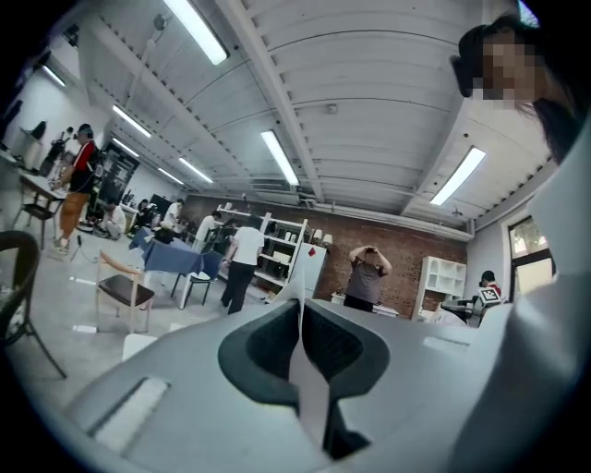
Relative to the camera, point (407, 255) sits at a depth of 2.57 metres.
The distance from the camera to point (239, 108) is 1.58 metres.
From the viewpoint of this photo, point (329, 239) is 2.84 metres away.
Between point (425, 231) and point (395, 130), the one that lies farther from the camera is point (425, 231).
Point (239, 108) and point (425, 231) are 4.27 metres apart.
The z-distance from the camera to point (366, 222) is 3.10 metres.
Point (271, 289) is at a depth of 2.97 metres.
